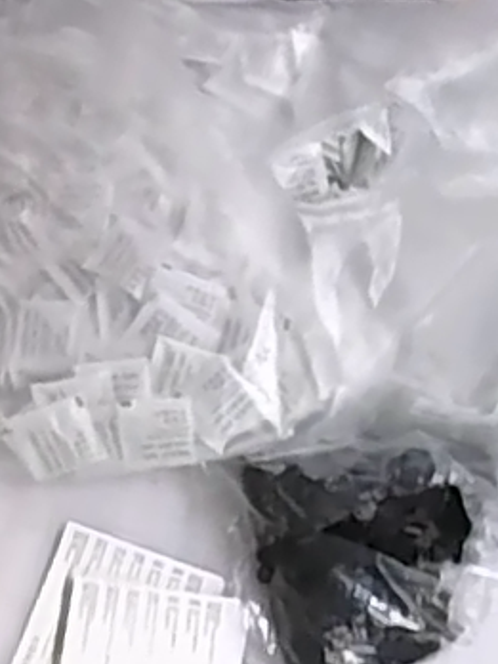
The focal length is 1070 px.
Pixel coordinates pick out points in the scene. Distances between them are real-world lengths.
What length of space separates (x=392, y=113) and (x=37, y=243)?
9.95 inches

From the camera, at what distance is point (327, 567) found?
555 millimetres

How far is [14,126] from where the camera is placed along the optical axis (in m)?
0.65

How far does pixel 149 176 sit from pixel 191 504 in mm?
190

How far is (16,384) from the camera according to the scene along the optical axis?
1.891 feet

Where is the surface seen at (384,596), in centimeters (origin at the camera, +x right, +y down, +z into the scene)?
(6.9, 13.6, 56.1)

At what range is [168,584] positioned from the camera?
22.44 inches

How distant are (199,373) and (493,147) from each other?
0.25 m

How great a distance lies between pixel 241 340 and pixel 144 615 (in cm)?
15.3

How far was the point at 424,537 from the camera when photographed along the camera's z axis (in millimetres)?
589

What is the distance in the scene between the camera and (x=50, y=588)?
0.56 meters

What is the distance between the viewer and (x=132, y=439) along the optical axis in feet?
1.87

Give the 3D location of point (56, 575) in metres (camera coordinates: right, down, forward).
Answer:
(-0.103, 0.130, 0.566)

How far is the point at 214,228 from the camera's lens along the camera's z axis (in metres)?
0.60

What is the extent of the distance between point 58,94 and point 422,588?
0.35 m

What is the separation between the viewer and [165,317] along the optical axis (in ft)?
1.88

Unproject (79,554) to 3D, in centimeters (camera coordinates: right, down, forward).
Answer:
(-9.2, 12.0, 57.1)

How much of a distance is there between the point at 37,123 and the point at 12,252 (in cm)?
9.0
